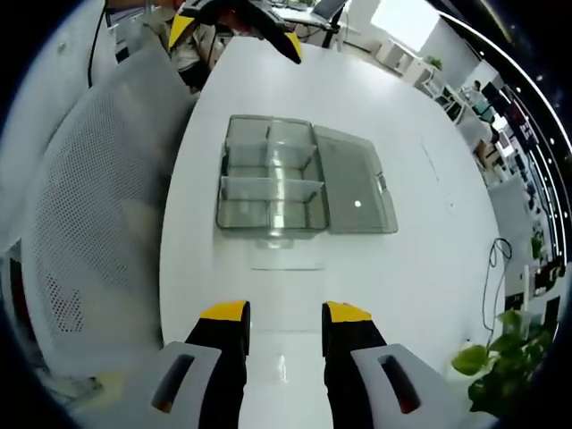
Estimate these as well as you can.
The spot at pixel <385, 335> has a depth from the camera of two hundred eight millimetres.
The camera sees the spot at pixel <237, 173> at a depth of two hundred forty-two millimetres.
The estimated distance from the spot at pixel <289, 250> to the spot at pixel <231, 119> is one hundred eighty-six millimetres.
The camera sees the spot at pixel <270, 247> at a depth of two hundred twenty-one millimetres.
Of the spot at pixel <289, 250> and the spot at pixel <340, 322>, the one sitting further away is the spot at pixel <289, 250>.
